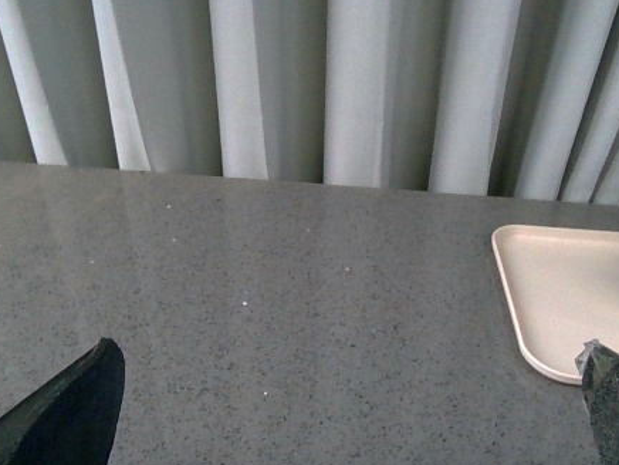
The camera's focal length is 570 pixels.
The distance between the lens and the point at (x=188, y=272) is 0.532 metres.
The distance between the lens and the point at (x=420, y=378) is 0.417 metres.
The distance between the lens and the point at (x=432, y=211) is 0.652 metres.
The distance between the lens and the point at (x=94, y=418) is 0.086 metres.
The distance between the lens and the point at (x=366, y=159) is 0.679 metres.
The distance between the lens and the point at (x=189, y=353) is 0.435 metres.
